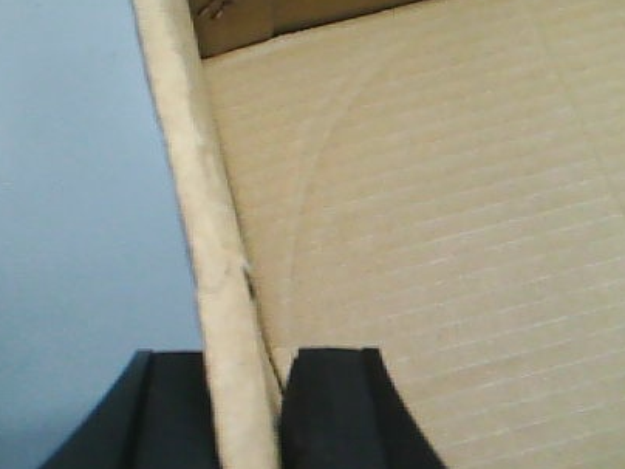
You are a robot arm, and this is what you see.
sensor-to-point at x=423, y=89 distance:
0.321 m
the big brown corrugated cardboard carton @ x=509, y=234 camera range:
0.303 m
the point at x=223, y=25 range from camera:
0.305 m
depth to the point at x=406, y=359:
0.281 m
